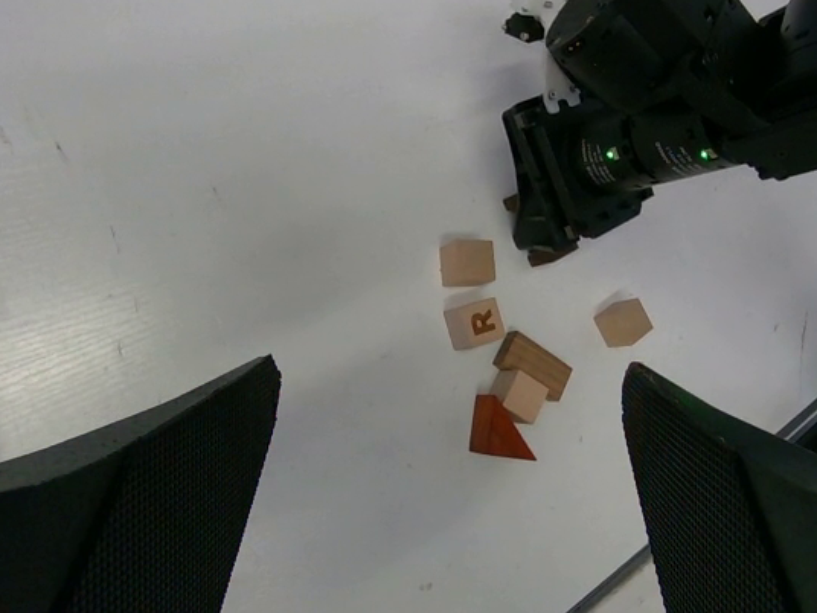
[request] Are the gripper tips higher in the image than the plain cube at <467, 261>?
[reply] no
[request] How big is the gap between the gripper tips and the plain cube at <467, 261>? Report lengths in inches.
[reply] 11.1 inches
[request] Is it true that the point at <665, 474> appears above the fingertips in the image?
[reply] no
